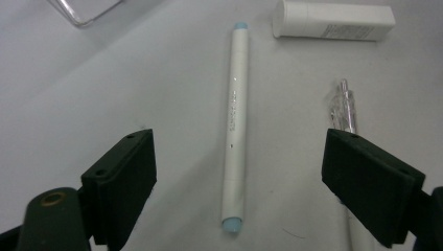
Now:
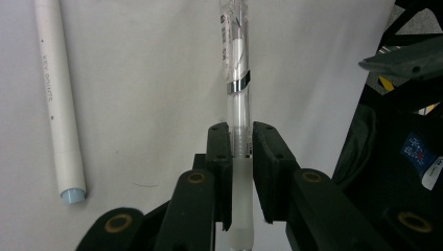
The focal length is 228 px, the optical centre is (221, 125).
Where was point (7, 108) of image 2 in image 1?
[193, 127]
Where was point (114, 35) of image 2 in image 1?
[284, 82]
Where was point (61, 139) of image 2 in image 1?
[234, 167]
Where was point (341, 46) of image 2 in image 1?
out of view
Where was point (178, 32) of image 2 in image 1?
[341, 90]
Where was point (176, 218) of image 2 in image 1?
on the gripper
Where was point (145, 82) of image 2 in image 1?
[306, 130]
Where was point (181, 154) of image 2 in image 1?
[331, 212]
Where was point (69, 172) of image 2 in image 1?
[236, 200]
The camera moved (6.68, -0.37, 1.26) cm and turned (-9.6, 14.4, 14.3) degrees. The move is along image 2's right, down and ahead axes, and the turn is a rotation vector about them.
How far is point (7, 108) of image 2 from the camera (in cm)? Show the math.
In image 1: (193, 127)
Lens distortion: small
Corrected for the turn = (193, 127) rotated by (9.6, -14.4, -14.3) degrees = (128, 103)
Parallax in x = 128 - 7 = 121 px
Pixels from centre = 128 - 221 = -93 px
Depth = (focal length × move right - pixels from centre × move ahead) / parallax = (228 × 6.68 - (-93) × 1.26) / 121 = (1523.04 - (-117.18)) / 121 = 1640.22 / 121 = 13.6 cm
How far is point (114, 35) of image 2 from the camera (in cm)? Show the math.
In image 1: (284, 82)
Lens distortion: small
Corrected for the turn = (284, 82) rotated by (9.6, -14.4, -14.3) degrees = (210, 35)
Parallax in x = 210 - 114 = 96 px
Pixels from centre = 210 - 221 = -11 px
Depth = (focal length × move right - pixels from centre × move ahead) / parallax = (228 × 6.68 - (-11) × 1.26) / 96 = (1523.04 - (-13.86)) / 96 = 1536.9 / 96 = 16.0 cm
